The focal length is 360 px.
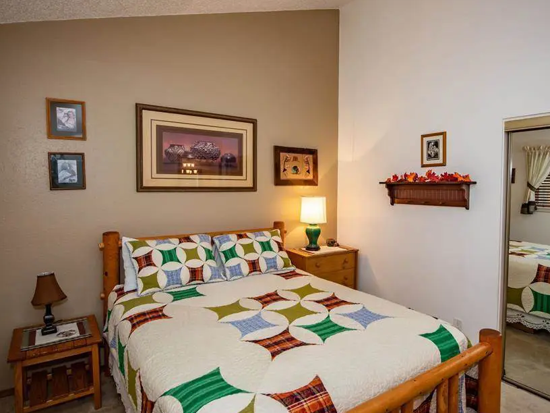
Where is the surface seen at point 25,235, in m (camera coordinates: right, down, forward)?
(-1.70, 0.19, 2.63)

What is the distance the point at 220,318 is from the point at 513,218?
7.13 feet

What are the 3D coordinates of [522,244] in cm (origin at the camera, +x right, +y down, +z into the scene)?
(180, 28, 249)

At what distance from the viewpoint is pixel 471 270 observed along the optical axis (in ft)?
9.11

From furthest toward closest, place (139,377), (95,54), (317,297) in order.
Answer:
(95,54)
(317,297)
(139,377)

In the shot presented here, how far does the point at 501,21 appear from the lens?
2500 millimetres

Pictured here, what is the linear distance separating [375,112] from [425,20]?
3.00 feet

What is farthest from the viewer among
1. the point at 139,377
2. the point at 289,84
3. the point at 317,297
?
the point at 289,84

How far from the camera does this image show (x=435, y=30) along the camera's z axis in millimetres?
2959

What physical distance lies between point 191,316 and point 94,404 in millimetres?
1032

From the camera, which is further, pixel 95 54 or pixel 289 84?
pixel 289 84

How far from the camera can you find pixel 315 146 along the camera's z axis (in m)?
3.94

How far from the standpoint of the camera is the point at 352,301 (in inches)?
89.3

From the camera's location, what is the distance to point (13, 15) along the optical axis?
2.39 m

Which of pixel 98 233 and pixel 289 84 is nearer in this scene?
pixel 98 233

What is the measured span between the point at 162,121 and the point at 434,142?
231cm

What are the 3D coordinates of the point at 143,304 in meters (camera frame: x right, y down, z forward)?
(-0.80, 0.60, 2.31)

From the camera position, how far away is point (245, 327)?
6.23 ft

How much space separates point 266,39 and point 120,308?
2724mm

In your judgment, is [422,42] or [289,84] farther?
[289,84]

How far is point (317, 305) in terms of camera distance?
2206 mm

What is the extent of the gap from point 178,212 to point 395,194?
198 cm

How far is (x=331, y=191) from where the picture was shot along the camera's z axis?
409 centimetres
